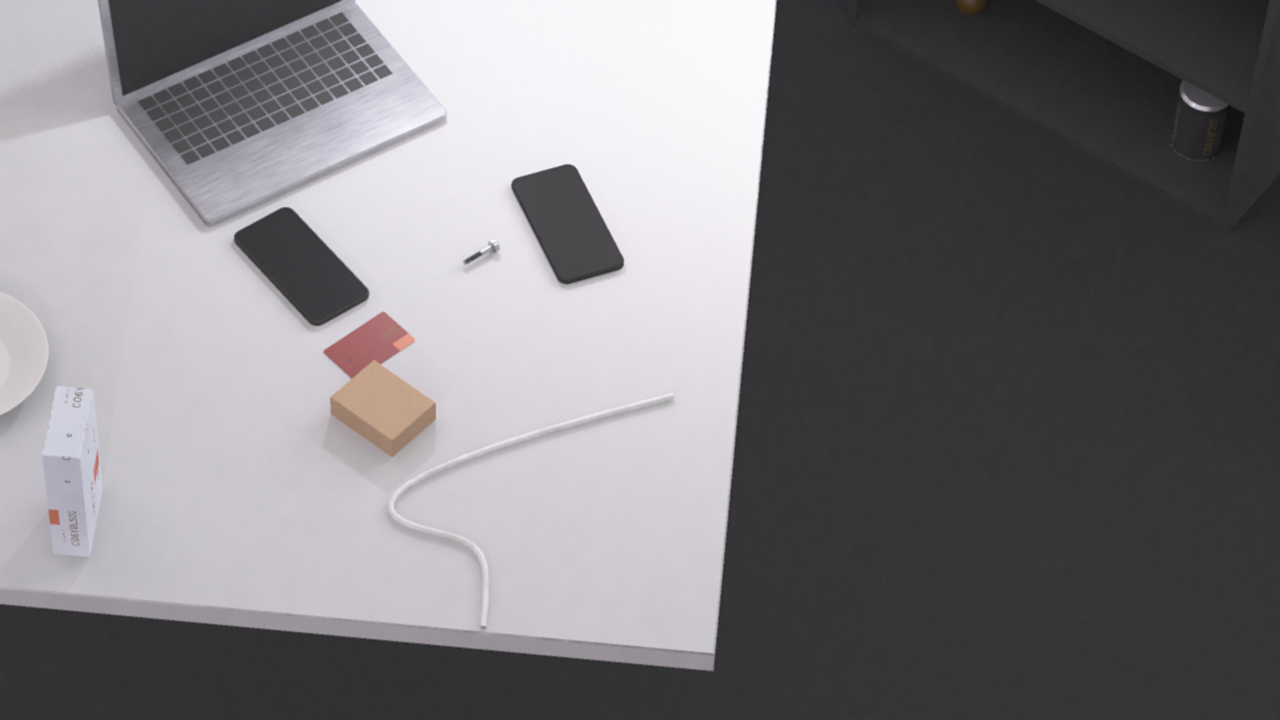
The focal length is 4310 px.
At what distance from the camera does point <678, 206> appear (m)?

4.74 m

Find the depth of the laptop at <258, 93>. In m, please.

4.80 m

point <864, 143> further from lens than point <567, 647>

Yes

